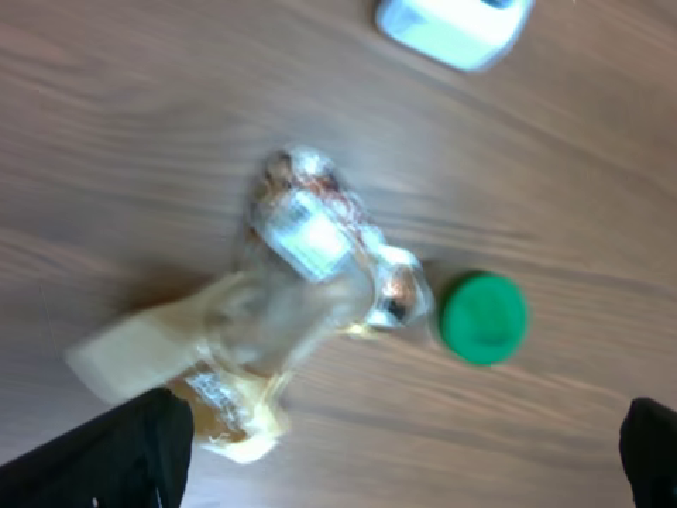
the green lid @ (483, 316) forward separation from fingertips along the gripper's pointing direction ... 18.6 cm
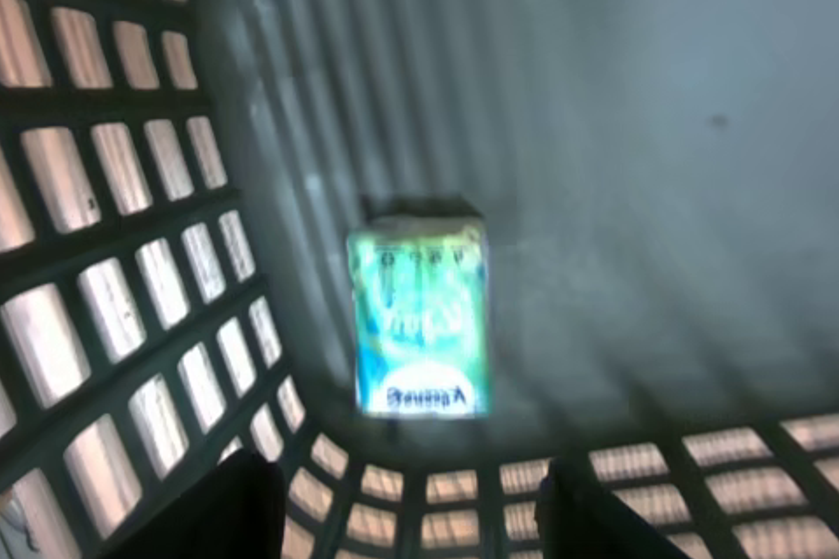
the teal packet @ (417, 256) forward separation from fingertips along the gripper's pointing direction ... 11.7 cm
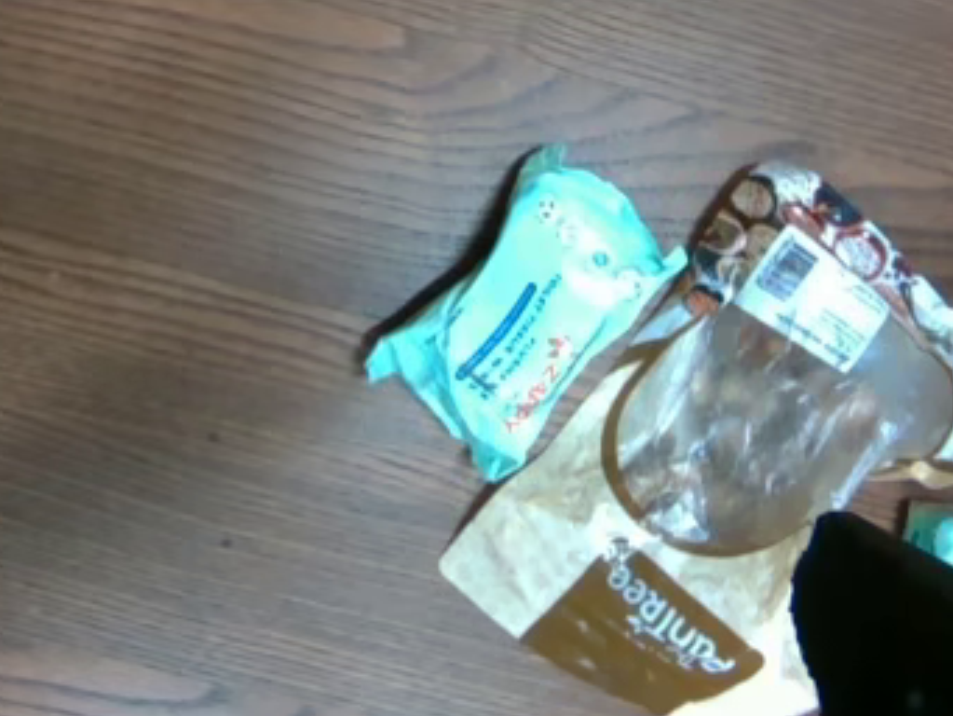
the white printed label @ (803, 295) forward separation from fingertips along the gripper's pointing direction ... 23.6 cm
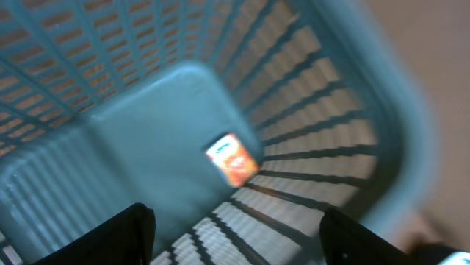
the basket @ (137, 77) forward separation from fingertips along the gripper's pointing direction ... 28.1 cm
